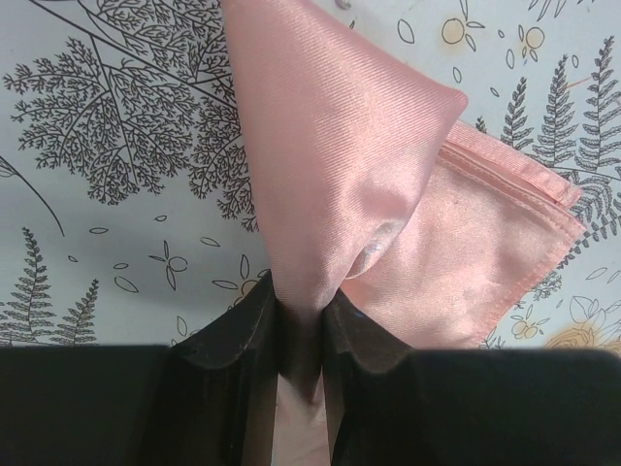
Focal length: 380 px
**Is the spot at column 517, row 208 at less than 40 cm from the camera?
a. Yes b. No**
a.

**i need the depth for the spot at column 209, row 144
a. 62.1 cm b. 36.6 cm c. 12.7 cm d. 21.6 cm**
c.

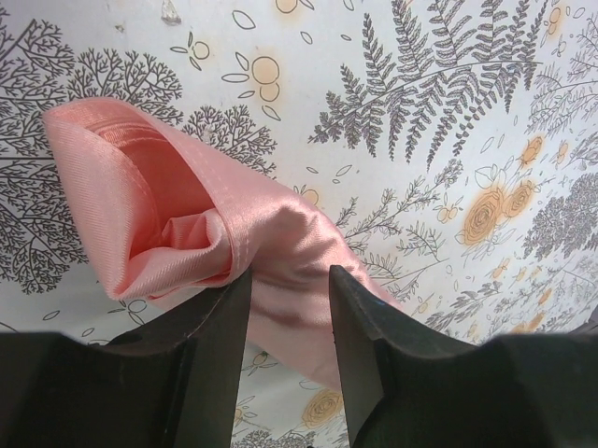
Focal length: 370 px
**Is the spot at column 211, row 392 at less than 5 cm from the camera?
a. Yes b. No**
b.

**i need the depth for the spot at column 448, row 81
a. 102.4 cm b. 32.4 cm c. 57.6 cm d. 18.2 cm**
d.

